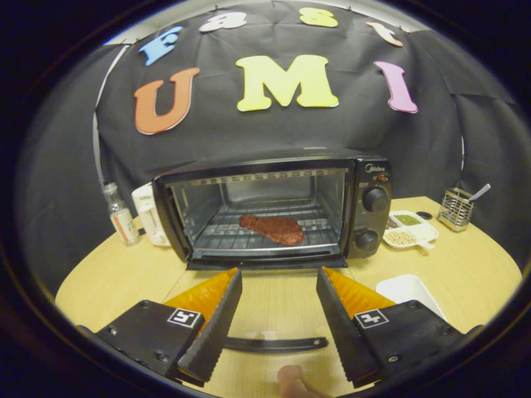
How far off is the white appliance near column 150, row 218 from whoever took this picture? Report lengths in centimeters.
32.5 centimeters
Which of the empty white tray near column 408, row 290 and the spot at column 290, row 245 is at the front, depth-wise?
The empty white tray near column 408, row 290
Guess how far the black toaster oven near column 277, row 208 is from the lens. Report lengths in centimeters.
42.5 centimeters
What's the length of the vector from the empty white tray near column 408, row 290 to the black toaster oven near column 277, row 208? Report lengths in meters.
0.341 meters
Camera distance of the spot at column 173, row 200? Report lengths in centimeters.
24.2 centimeters
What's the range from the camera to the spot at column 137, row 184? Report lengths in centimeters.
60.4 centimeters
